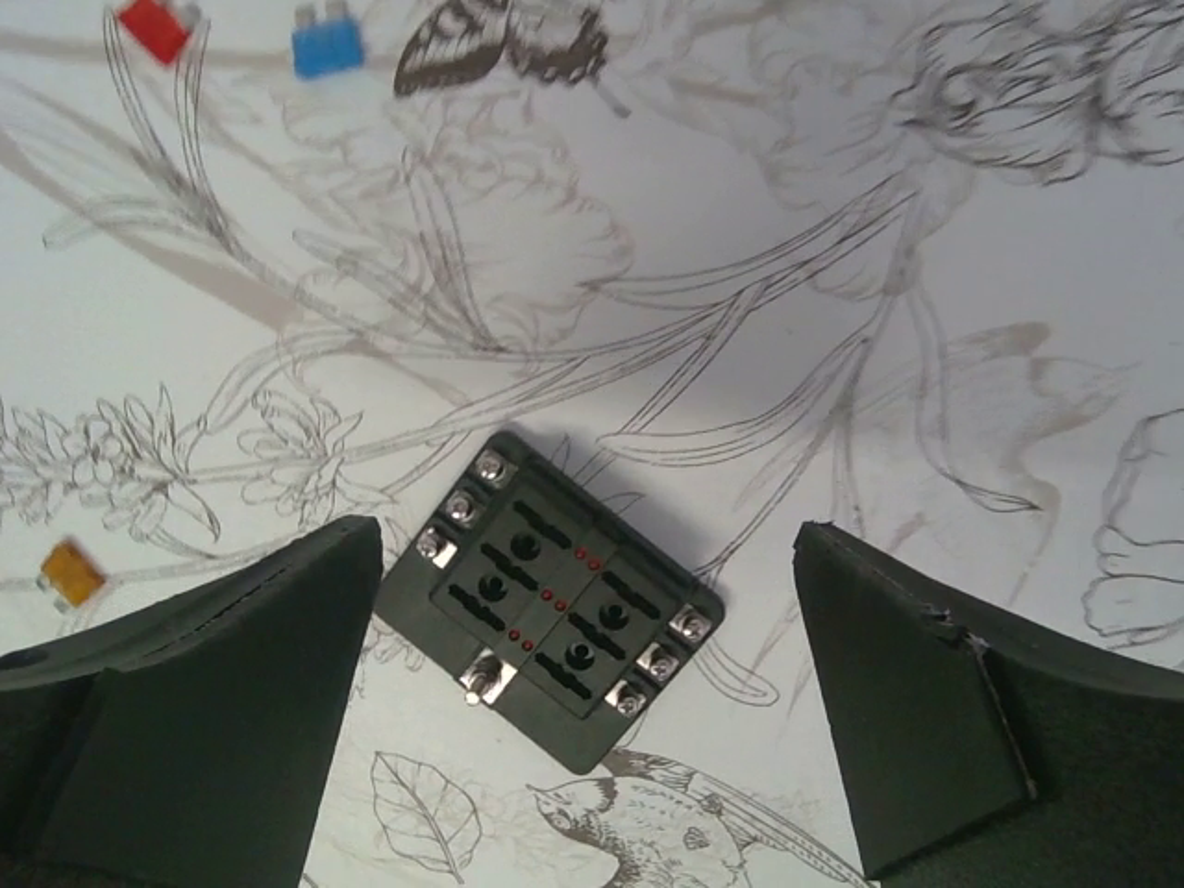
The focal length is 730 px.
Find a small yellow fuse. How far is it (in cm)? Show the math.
Position in the image: (71, 574)
Edges: (49, 555), (88, 599)
Apparent size = sqrt((88 - 49)^2 + (599 - 555)^2) = 59 px
Physical size ≈ 2.0 cm
Depth = focal length * physical size / apparent size = 730 * 2.0 / 59 = 24.7 cm
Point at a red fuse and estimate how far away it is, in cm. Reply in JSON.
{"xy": [161, 28], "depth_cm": 21.0}
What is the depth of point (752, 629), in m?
0.213
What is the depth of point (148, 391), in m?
0.226
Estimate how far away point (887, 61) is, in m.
0.189
